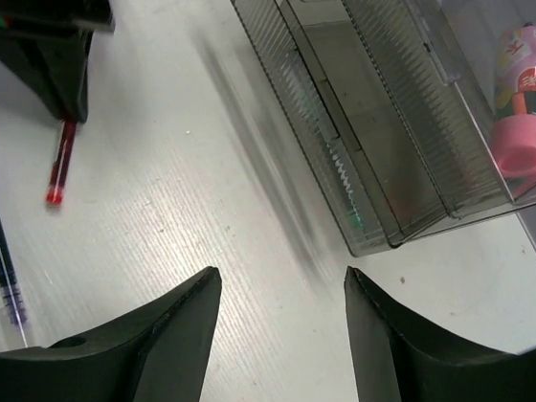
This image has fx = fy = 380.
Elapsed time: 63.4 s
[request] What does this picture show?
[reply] A robot's or hand-held gripper's black fingers are over a pale, scuffed surface, with a clear container and some pen-like items around the edges.
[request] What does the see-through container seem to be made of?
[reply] It seems to be made of clear plastic.
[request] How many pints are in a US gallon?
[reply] 8 pints
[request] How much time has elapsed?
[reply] The elapsed time is 63.4 s.
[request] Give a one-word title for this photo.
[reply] Workspace
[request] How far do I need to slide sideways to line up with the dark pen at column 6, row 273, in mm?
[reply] 186 mm left
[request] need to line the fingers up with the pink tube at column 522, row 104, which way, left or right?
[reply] right
